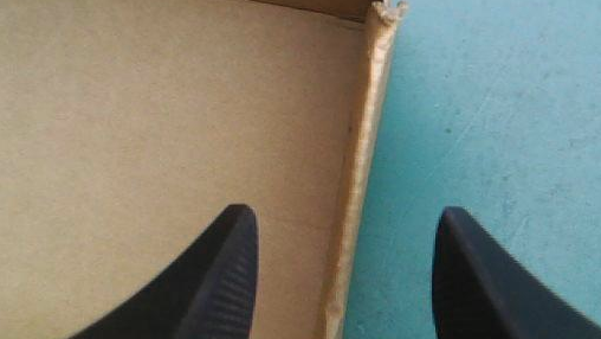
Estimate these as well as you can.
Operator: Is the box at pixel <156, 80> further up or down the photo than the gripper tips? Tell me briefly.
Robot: In the photo, the box at pixel <156, 80> appears further up.
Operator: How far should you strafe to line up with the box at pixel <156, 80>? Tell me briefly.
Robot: Best guess: 83 millimetres left.
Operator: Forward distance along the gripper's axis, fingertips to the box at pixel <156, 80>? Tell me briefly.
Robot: About 144 millimetres, forward only.
